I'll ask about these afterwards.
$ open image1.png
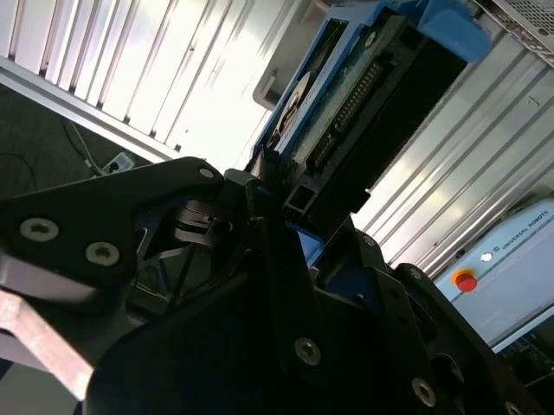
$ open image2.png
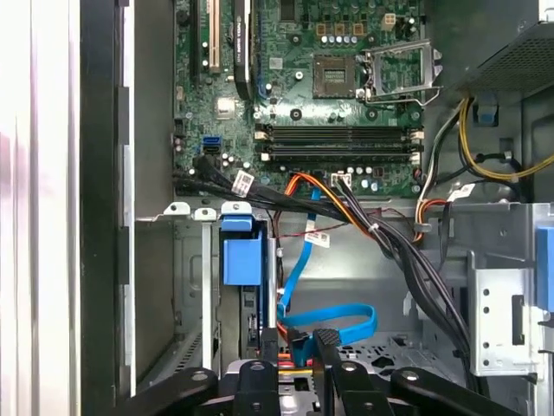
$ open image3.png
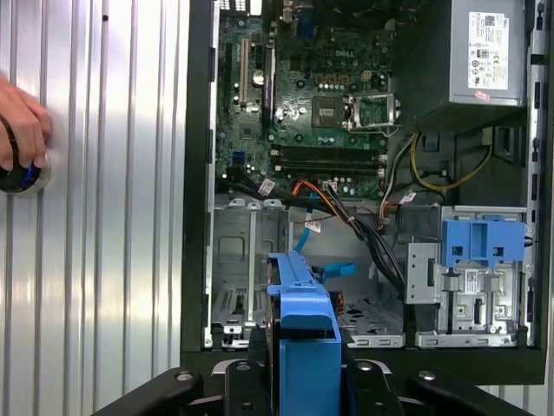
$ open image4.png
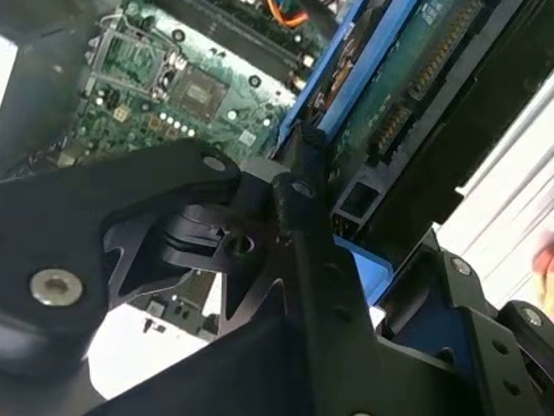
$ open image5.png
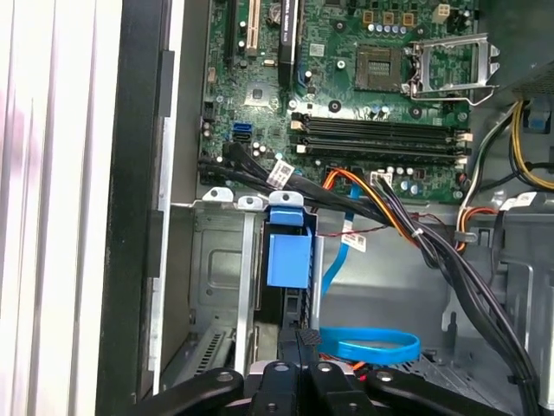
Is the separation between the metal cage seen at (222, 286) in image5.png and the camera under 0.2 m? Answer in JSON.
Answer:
{"estimate": false}
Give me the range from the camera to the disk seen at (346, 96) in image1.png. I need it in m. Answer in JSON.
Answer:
{"estimate_m": 0.106}
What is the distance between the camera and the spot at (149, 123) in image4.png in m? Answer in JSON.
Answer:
{"estimate_m": 0.499}
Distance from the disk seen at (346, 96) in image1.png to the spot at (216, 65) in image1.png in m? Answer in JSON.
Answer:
{"estimate_m": 0.383}
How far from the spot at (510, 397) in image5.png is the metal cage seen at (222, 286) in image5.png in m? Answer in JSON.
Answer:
{"estimate_m": 0.244}
